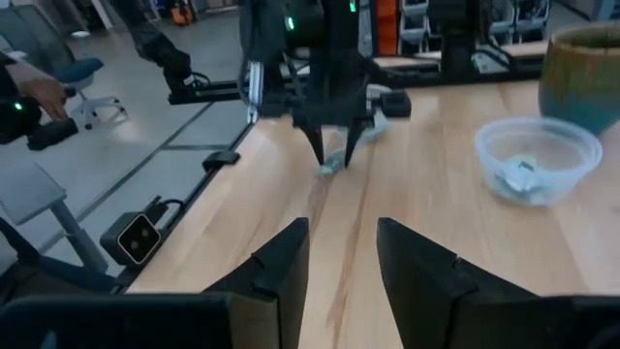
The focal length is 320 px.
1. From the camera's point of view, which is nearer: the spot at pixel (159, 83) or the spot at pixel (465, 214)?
The spot at pixel (465, 214).
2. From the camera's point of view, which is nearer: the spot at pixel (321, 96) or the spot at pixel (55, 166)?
The spot at pixel (321, 96).
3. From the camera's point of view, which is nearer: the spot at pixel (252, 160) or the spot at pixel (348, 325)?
The spot at pixel (348, 325).
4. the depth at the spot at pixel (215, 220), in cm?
39.2 centimetres.
